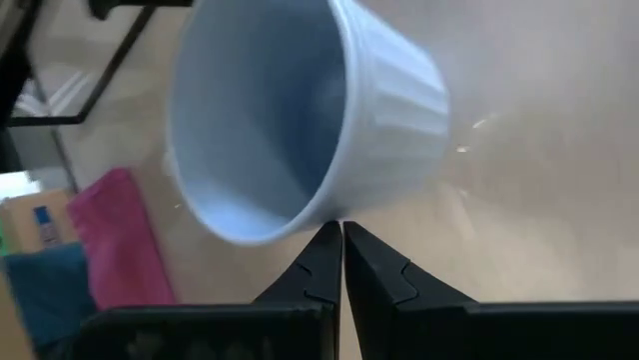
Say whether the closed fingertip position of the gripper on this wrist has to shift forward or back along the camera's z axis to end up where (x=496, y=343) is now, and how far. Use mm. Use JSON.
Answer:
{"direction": "back", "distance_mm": 73}

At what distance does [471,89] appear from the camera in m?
0.148

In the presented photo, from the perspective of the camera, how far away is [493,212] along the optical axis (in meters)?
0.151

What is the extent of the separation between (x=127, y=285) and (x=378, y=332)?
1.145ft

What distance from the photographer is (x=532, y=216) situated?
0.143 metres

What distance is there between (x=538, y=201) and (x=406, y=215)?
0.198ft

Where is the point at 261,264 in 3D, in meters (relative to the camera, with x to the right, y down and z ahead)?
(-0.042, 0.063, 0.245)

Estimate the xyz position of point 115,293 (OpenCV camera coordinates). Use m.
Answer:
(-0.216, 0.121, 0.344)

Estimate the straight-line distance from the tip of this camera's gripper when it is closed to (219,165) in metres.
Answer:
0.056

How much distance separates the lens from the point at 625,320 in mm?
35

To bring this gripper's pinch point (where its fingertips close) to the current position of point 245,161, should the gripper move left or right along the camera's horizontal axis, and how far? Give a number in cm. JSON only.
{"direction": "left", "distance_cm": 4.0}

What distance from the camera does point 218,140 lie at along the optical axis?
4.95 inches

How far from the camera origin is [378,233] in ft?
0.611

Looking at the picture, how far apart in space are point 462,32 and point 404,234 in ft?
0.338

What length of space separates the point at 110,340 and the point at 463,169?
15.4 centimetres

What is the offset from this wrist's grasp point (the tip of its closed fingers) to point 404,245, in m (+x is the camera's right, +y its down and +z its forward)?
(0.038, 0.017, 0.069)

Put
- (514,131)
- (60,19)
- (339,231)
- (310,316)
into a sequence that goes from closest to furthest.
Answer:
1. (310,316)
2. (339,231)
3. (514,131)
4. (60,19)

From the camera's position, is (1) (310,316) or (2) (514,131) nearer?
(1) (310,316)

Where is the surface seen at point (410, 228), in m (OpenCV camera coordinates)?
(0.051, 0.026, 0.175)

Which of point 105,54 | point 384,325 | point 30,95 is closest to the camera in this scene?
point 384,325

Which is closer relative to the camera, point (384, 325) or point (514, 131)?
point (384, 325)

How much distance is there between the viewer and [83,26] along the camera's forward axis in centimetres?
33.7

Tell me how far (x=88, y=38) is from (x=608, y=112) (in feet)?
1.404

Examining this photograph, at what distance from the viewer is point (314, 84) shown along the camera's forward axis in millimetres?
141

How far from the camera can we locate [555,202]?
137 millimetres

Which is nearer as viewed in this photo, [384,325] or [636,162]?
[384,325]
